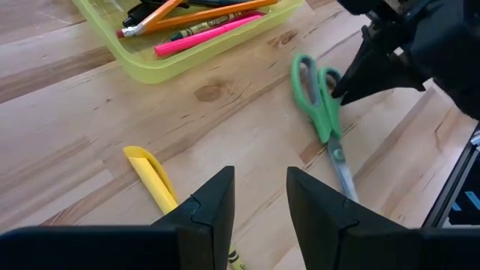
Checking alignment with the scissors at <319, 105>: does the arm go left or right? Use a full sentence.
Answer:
The scissors at <319, 105> lies to the gripper's right.
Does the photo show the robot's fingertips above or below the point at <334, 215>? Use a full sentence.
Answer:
The robot's fingertips appear above the point at <334, 215> in the photo.
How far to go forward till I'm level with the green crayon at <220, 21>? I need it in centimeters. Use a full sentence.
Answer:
Measured along the approach axis, the fingertips are short of the green crayon at <220, 21> by 18.0 cm.
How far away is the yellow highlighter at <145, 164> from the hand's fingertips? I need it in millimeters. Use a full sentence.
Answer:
The separation between the fingertips and the yellow highlighter at <145, 164> measures 110 mm.
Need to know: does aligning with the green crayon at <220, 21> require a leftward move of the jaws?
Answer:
Yes.
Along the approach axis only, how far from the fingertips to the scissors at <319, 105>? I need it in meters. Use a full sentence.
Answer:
The remaining forward travel before the fingers are even with the scissors at <319, 105> is 0.166 m.
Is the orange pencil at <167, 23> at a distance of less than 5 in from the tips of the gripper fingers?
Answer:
No.
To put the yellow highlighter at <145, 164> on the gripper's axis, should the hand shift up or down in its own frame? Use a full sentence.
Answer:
In the gripper's frame, the vertical direction toward the yellow highlighter at <145, 164> is down.
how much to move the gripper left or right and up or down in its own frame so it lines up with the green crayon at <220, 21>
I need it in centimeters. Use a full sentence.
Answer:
Aligning the claw with the green crayon at <220, 21> in the gripper's frame takes 3.2 cm left and 8.3 cm up.
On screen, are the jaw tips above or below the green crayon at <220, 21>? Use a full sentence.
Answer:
In the image, the jaw tips are below the green crayon at <220, 21>.
